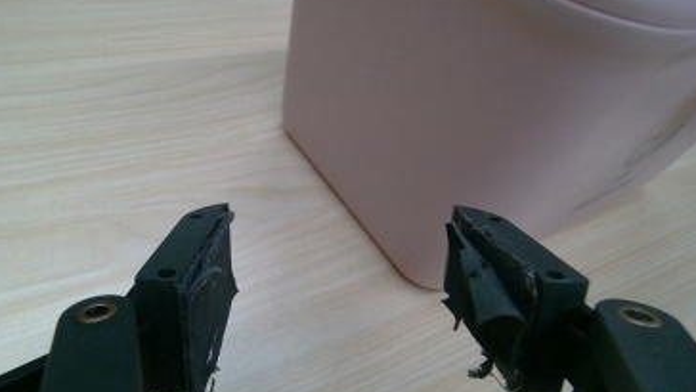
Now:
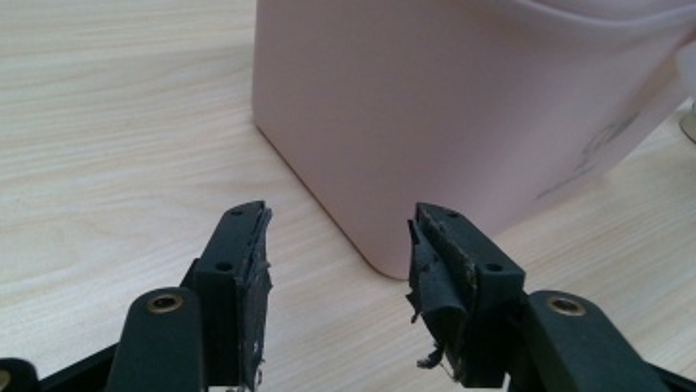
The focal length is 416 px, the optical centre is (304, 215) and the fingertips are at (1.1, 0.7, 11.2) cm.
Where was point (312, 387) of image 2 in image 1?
out of view
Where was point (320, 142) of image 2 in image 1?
[352, 149]
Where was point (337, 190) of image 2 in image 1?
[369, 197]
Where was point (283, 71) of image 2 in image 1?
[318, 78]
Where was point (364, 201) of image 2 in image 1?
[397, 209]
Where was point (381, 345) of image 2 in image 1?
[413, 356]
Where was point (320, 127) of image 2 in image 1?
[353, 134]
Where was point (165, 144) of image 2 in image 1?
[196, 148]
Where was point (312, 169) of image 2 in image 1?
[343, 175]
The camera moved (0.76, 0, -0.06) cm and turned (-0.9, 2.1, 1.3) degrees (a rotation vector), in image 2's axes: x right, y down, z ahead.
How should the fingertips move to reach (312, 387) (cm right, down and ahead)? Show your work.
Match in image 1: out of view, so can't triangulate
Depth by eye ≈ 15.7 cm
Right of the camera = (x - centre x) × depth / focal length = (312 - 304) × 15.7 / 416 = 0.3 cm
Down from the camera = (y - centre y) × depth / focal length = (387 - 215) × 15.7 / 416 = 6.5 cm
Offset = (right, down, depth) - fingertips = (0.3, 6.5, 15.7) - (1.1, 0.7, 11.2) = (-0.8, 5.8, 4.5) cm
Would closing now pinch that exact spot? no
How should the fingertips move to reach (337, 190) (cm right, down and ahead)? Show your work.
Match in image 1: (369, 197)
Lens distortion: small
Corrected for the turn = (369, 197) rotated by (0.9, -2.1, -1.3) degrees = (353, 189)
Shift in x = 353 - 337 = 16 px
Pixels from centre = 353 - 304 = 49 px
Depth = (focal length × move right - pixels from centre × move ahead) / shift = (416 × 0.76 - 49 × (-0.06)) / 16 = (316.16 - (-2.94)) / 16 = 319.1 / 16 = 19.9 cm
Right of the camera = (x - centre x) × depth / focal length = (337 - 304) × 19.9 / 416 = 1.6 cm
Down from the camera = (y - centre y) × depth / focal length = (190 - 215) × 19.9 / 416 = -1.2 cm
Offset = (right, down, depth) - fingertips = (1.6, -1.2, 19.9) - (1.1, 0.7, 11.2) = (0.5, -1.9, 8.7) cm
Would closing now pinch that exact spot? no
